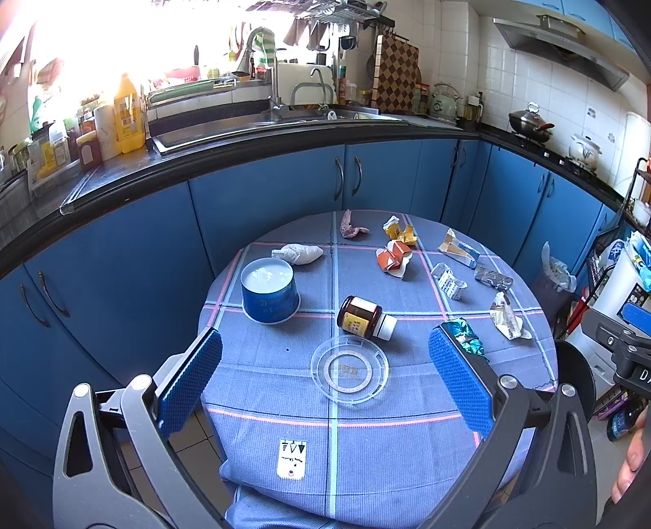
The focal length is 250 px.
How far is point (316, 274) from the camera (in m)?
0.403
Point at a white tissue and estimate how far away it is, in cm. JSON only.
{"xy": [297, 254], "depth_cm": 40.1}
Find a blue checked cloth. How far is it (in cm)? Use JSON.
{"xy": [383, 460], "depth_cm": 18.8}
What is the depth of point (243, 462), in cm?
18.0
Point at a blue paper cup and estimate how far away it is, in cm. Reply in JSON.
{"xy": [269, 294], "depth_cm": 30.0}
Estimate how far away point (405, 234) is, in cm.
49.0
